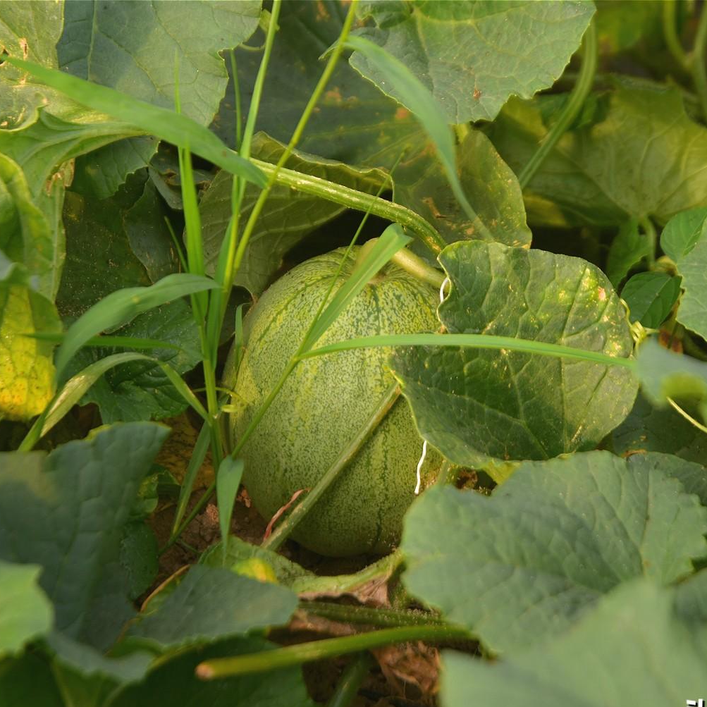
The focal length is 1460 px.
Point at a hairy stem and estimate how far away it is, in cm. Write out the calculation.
Location: (326, 649)
Endpoints: (197, 672), (466, 631)
Size in pixels = √((466 - 197)² + (672 - 631)²) = 272 px
Physical size ≈ 11.0 cm
Depth = focal length × physical size / size in pixels = 1460 × 11.0 / 272 = 59.0 cm
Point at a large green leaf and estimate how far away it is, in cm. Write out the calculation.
Location: (548, 544)
Endpoints: (404, 578), (705, 510)
Size in pixels = √((705 - 404)² + (578 - 510)²) = 309 px
Physical size ≈ 12.3 cm
Depth = focal length × physical size / size in pixels = 1460 × 12.3 / 309 = 58.1 cm
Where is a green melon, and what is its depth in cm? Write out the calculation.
Location: (331, 407)
Endpoints: (325, 255), (338, 555)
Size in pixels = √((338 - 325)² + (555 - 255)²) = 300 px
Physical size ≈ 15.8 cm
Depth = focal length × physical size / size in pixels = 1460 × 15.8 / 300 = 76.9 cm
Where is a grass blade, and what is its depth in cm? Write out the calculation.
Location: (146, 118)
Endpoints: (9, 58), (266, 180)
Size in pixels = √((266 - 9)² + (180 - 58)²) = 284 px
Physical size ≈ 11.9 cm
Depth = focal length × physical size / size in pixels = 1460 × 11.9 / 284 = 61.2 cm
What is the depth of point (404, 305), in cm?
78.3
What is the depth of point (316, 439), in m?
0.76
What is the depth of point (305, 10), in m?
0.93
